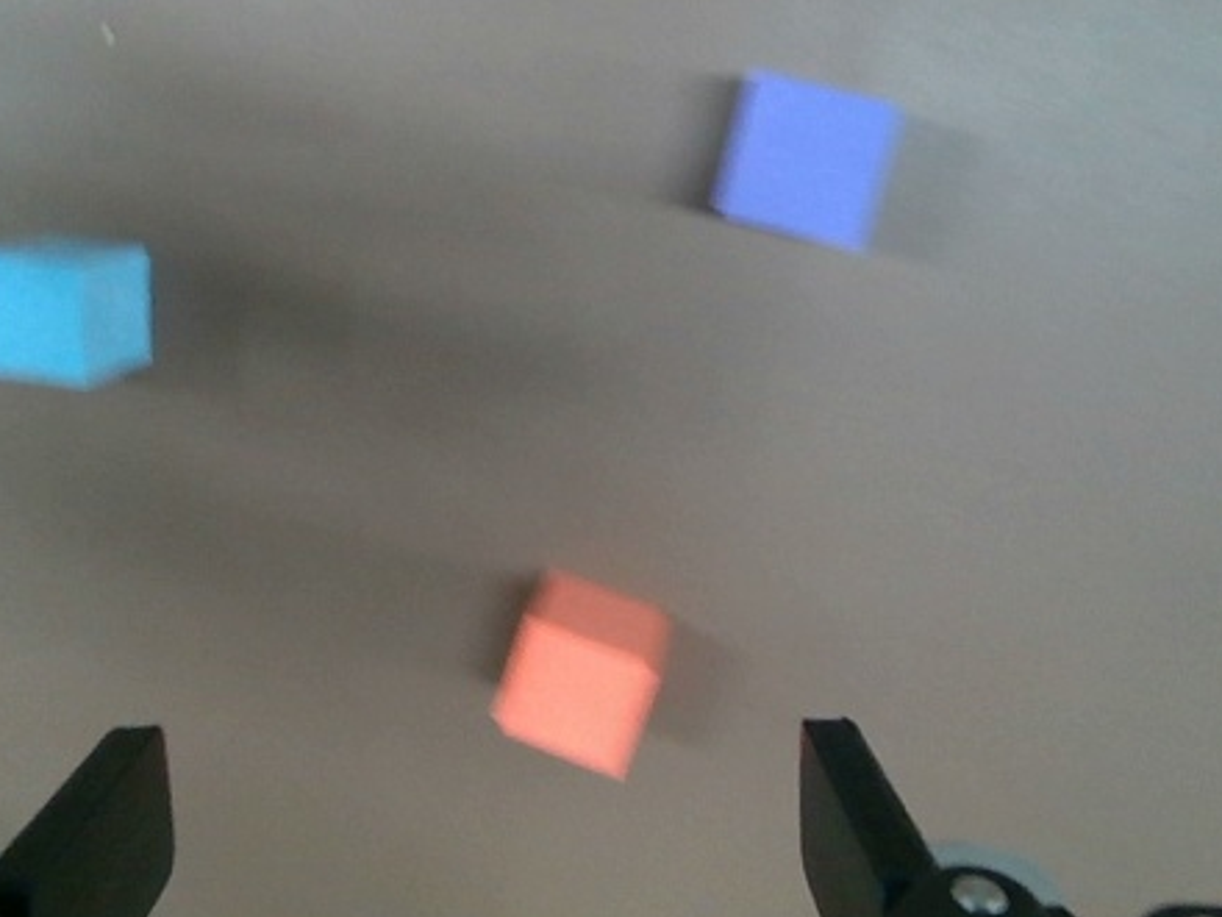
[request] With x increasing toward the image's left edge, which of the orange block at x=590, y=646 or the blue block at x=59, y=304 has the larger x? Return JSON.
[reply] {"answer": "the blue block"}
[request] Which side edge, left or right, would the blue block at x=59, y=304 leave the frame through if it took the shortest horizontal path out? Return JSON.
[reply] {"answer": "left"}
